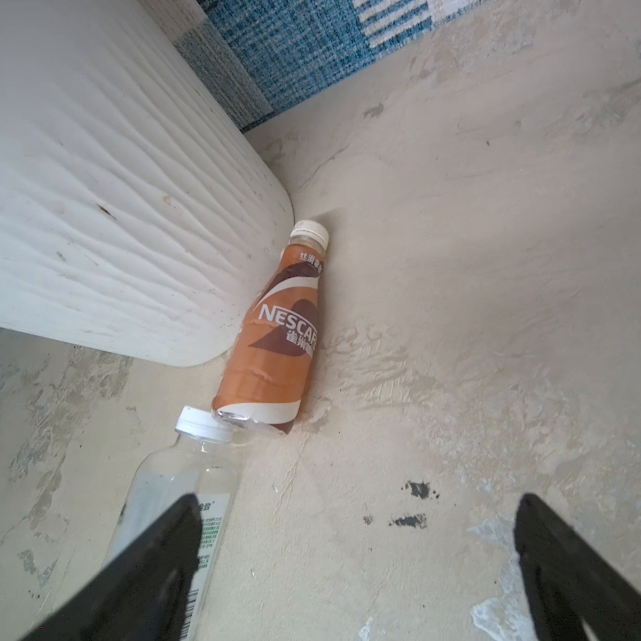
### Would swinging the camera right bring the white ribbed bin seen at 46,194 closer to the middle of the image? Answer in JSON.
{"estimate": "no"}

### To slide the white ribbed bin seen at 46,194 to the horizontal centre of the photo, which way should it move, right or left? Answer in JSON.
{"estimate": "right"}

